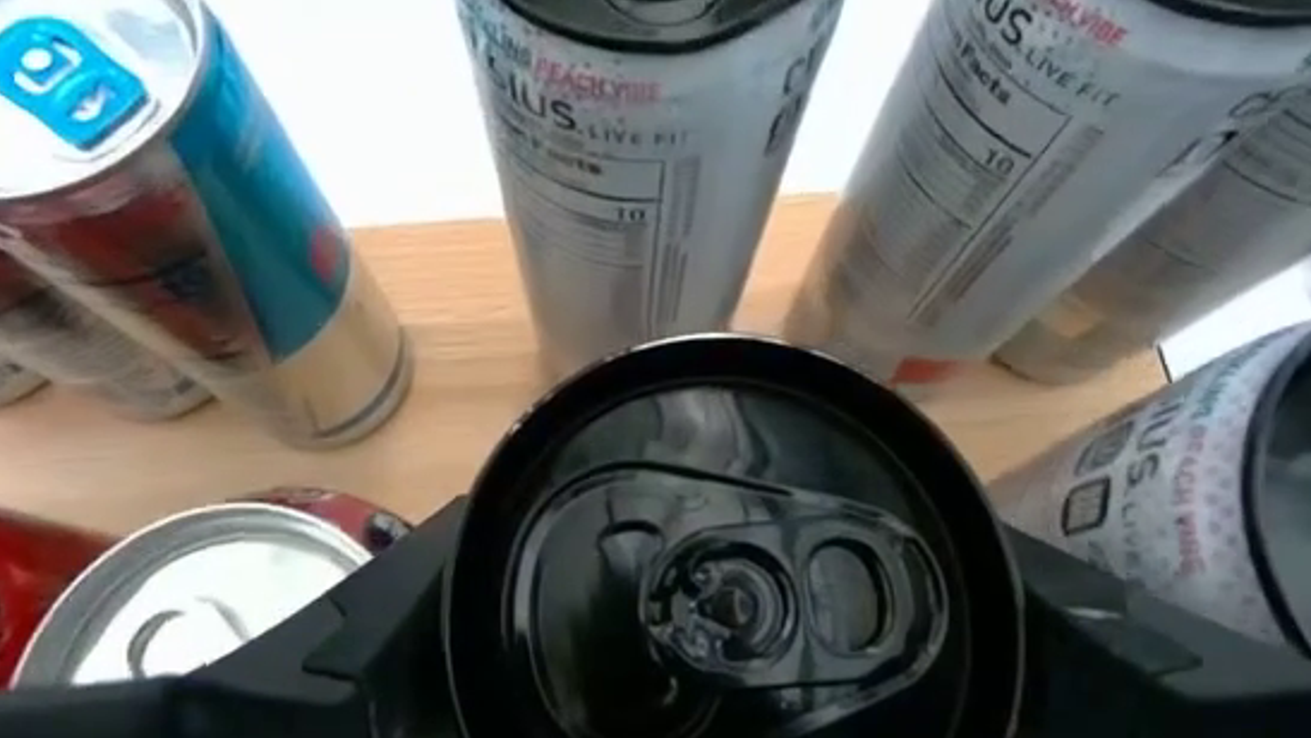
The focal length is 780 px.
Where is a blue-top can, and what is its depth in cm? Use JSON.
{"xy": [125, 173], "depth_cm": 11.7}
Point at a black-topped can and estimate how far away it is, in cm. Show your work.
Position in the image: (732, 616)
Edge pixels: (446, 590), (1017, 587)
Size in pixels = √((1017 - 446)² + (590 - 587)²) = 571 px
Physical size ≈ 5.5 cm
Depth = focal length · physical size / size in pixels = 780 · 5.5 / 571 = 7.5 cm
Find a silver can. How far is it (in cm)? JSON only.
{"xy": [214, 571], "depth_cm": 10.1}
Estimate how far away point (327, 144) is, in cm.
32.7
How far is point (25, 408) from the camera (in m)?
0.238
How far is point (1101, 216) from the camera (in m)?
0.132
